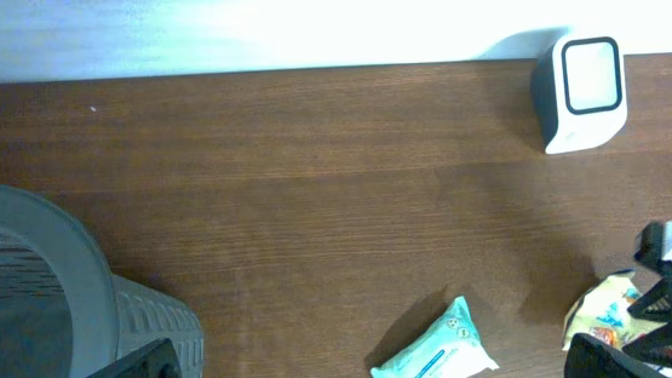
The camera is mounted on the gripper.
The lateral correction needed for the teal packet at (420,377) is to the right.
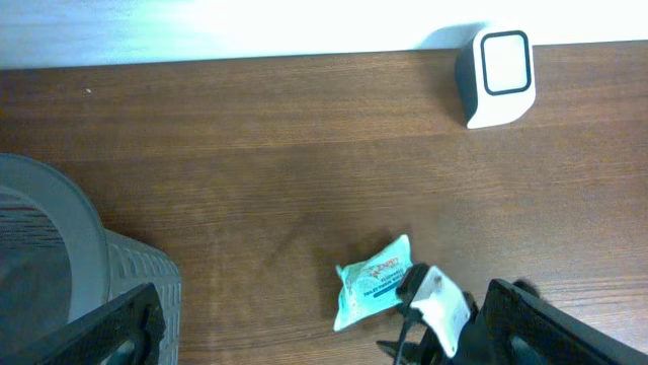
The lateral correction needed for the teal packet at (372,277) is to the right.
